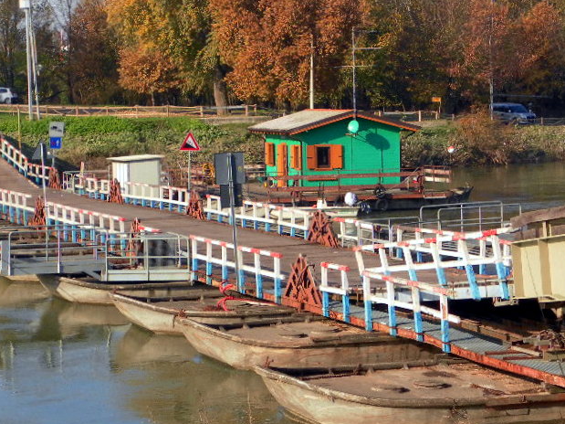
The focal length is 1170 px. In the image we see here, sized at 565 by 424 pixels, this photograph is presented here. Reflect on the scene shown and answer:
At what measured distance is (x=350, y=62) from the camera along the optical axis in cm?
7008

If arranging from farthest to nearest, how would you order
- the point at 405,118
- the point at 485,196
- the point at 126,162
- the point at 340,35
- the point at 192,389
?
the point at 405,118 → the point at 340,35 → the point at 485,196 → the point at 126,162 → the point at 192,389

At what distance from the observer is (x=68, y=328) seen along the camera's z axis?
26404 millimetres

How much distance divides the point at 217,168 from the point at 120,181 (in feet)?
67.9

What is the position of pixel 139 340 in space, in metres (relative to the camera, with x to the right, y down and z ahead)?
(-3.02, 2.70, 24.65)

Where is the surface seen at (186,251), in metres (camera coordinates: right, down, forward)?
(-2.15, 0.89, 26.26)

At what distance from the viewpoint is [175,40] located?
240 ft

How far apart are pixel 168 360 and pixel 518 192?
35.3 metres

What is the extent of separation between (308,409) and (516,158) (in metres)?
60.5

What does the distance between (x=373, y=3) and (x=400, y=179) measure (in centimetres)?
3203

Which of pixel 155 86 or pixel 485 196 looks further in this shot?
pixel 155 86

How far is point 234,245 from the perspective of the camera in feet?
79.5

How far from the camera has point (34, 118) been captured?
70531mm

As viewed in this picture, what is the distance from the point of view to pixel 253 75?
68329 mm

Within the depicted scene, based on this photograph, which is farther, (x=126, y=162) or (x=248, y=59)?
(x=248, y=59)

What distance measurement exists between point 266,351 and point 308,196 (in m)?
26.3

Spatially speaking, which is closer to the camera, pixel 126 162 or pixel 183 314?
pixel 183 314

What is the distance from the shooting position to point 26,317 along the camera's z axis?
27937mm

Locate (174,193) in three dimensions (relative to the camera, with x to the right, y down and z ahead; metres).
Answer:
(-4.02, -0.70, 43.67)

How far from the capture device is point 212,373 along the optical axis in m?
21.6

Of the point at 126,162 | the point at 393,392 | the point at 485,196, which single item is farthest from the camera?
the point at 485,196

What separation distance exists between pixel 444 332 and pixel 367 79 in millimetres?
57206

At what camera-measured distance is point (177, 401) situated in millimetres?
19959
